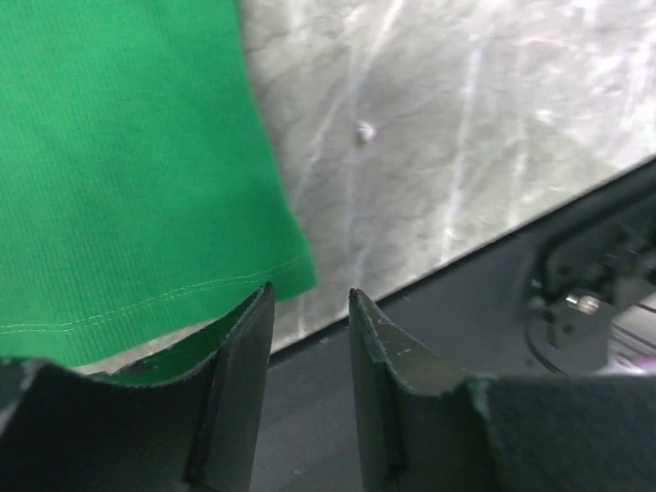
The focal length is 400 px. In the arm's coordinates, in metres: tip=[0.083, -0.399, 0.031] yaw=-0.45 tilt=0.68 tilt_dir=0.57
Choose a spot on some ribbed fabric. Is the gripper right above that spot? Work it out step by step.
Ribbed fabric: pixel (147, 217)
Spot straight below the gripper: (297, 281)
Error right in the picture ≈ -0.052 m
Error up in the picture ≈ 0.030 m
Picture right, in the arm's axes = (cos(yaw), sin(yaw)) = (cos(-0.45), sin(-0.45)) = (0.900, -0.435)
Picture up, in the arm's axes = (-sin(yaw), cos(yaw)) = (0.435, 0.900)
Move = error right · picture right + error up · picture up = -0.052 · (0.900, -0.435) + 0.030 · (0.435, 0.900) = (-0.034, 0.050) m
Target = tip + move = (0.083, -0.399) + (-0.034, 0.050) = (0.049, -0.349) m
Length of the move = √((-0.034)² + 0.050²) = 0.060 m
Lined up (within 0.02 m)? 0.060 ≥ 0.02, so no
